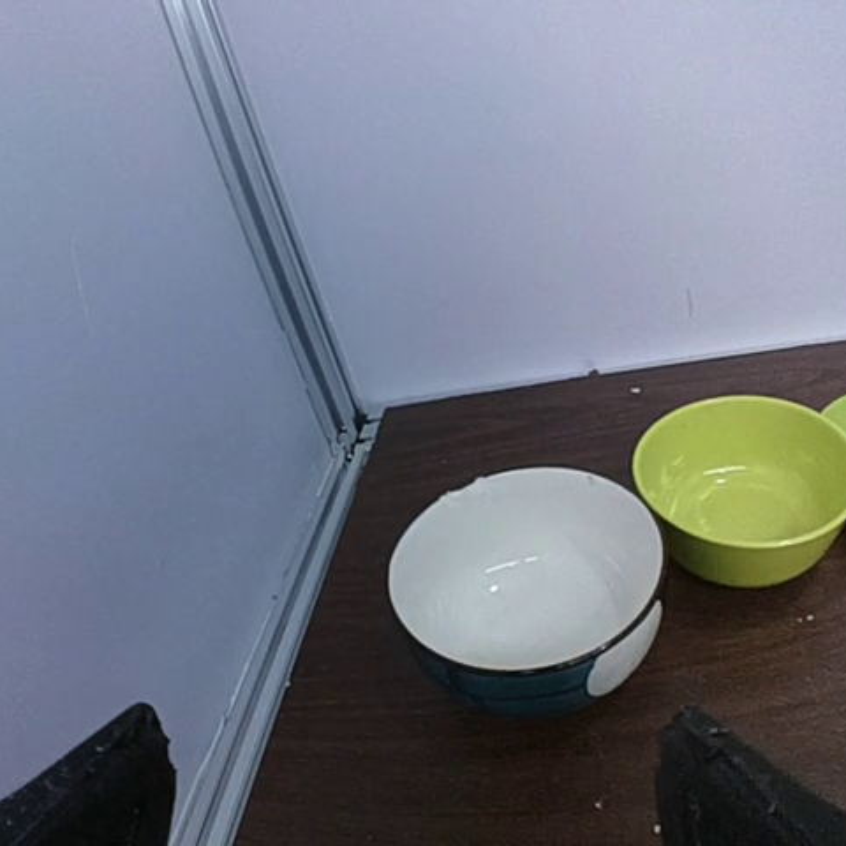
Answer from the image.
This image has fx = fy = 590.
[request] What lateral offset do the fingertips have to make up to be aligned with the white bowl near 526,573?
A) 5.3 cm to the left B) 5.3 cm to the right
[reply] B)
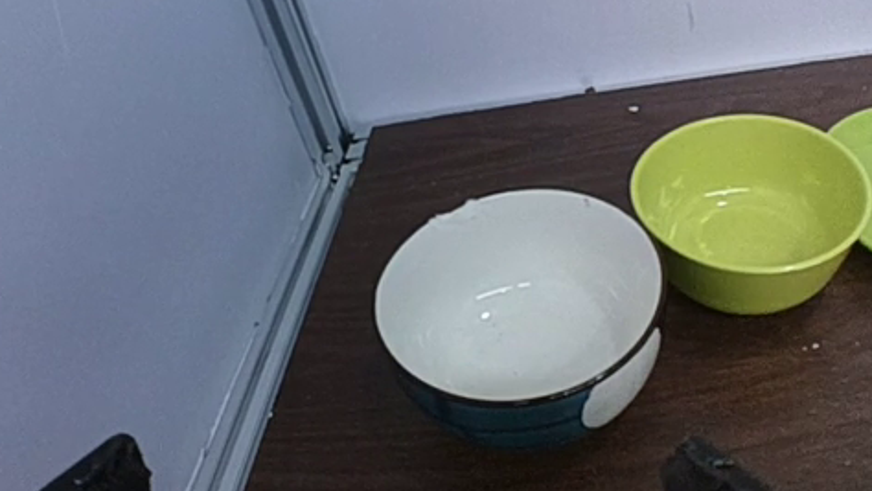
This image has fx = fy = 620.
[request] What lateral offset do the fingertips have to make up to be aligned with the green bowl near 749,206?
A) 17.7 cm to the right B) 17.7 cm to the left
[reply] A)
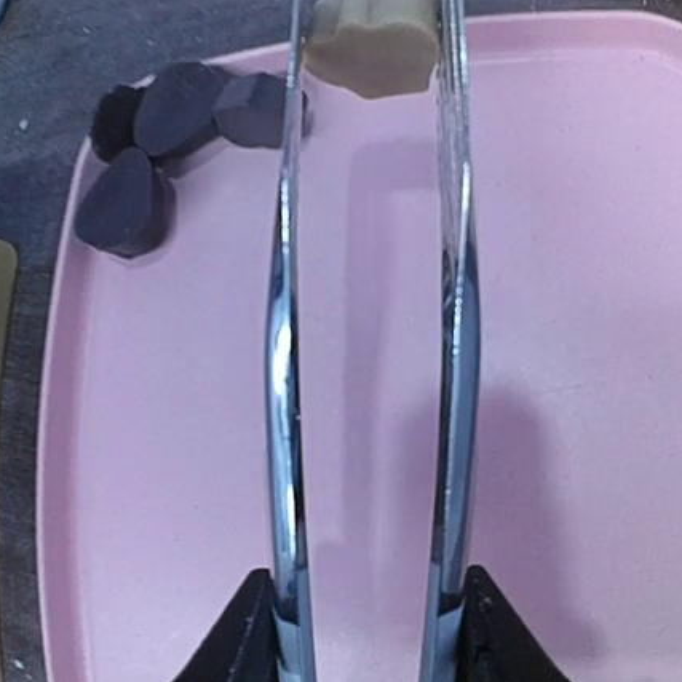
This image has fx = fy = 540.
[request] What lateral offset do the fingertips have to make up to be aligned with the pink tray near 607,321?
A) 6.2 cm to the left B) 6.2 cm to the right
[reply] B)
